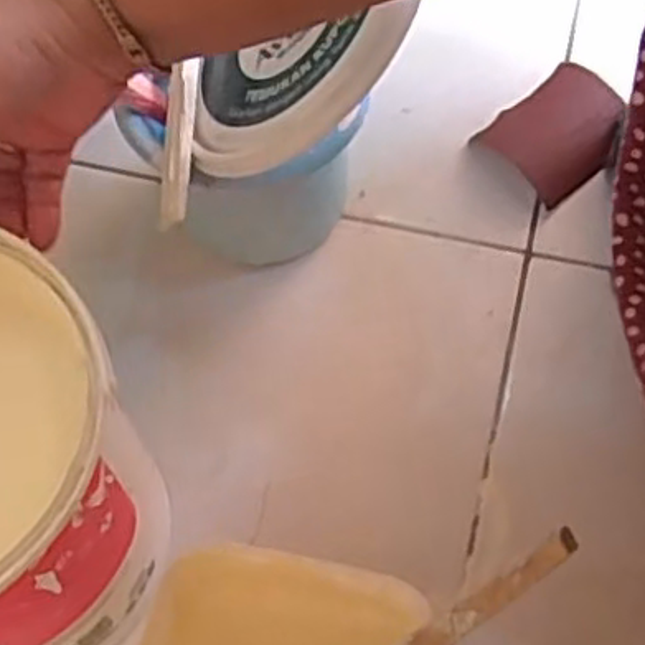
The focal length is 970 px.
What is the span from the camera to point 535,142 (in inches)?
25.88

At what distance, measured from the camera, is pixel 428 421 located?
0.58 meters

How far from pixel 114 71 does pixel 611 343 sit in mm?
341

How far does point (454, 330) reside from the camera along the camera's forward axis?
61.0cm

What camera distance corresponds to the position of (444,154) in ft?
2.18

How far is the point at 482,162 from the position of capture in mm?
658

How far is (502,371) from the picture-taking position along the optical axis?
0.59 m

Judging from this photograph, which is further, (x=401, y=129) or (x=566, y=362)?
(x=401, y=129)

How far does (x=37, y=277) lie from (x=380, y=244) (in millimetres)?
264

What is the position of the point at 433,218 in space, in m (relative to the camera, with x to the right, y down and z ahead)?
(0.075, -0.069, 0.649)

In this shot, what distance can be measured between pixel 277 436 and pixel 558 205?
24.2 centimetres

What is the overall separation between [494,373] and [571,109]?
0.20 meters

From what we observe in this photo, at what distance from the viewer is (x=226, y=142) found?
505mm

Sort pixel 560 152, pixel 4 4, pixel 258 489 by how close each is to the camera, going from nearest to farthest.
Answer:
pixel 4 4 → pixel 258 489 → pixel 560 152

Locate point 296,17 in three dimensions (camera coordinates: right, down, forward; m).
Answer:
(-0.010, -0.125, 0.406)

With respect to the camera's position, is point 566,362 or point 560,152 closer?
point 566,362

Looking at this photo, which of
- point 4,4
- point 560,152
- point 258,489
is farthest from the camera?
point 560,152

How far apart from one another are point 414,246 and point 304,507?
0.19 m

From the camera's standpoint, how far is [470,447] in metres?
0.57

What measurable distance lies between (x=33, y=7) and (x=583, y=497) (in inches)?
15.13

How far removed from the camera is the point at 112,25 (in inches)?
15.42

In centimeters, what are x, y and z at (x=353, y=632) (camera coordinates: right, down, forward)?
(1.7, 16.2, 49.9)
